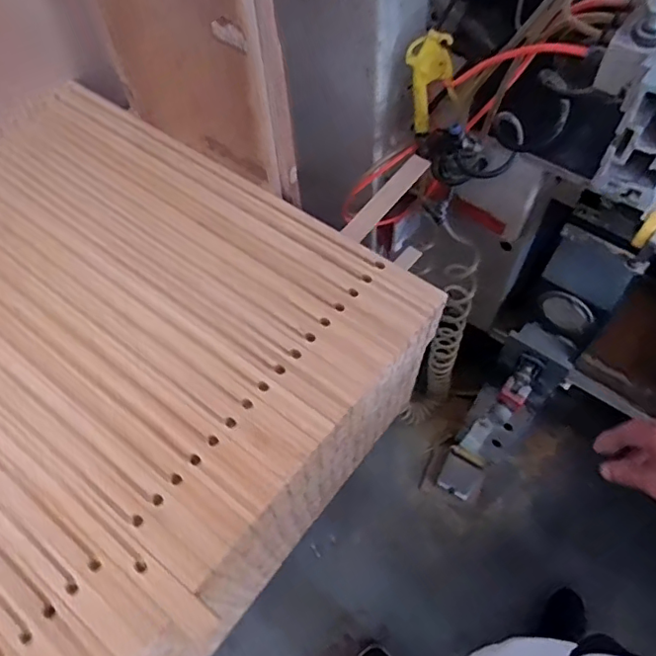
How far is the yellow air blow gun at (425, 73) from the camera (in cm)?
76.1
